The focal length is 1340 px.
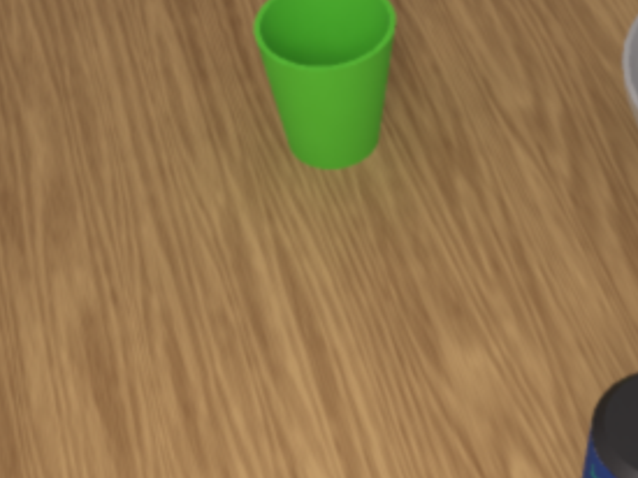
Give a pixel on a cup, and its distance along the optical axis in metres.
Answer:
(332, 96), 0.682 metres

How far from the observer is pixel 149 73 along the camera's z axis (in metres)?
0.795

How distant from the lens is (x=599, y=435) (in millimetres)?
453

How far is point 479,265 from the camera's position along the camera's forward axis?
67.9 centimetres

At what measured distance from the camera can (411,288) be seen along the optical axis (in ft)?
2.205
